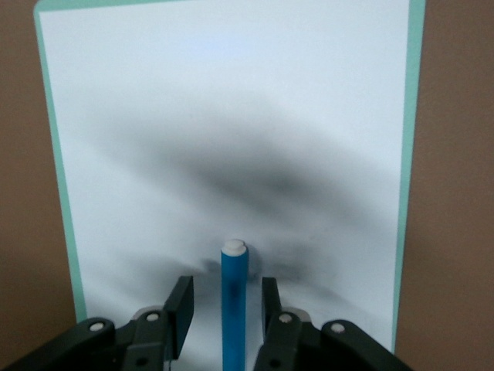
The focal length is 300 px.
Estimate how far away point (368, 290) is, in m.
0.193
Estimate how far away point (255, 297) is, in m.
0.199
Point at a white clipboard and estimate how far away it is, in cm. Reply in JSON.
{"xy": [231, 116], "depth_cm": 17.9}
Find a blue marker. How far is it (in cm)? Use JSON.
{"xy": [233, 301], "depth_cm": 18.5}
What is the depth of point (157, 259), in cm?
19.9
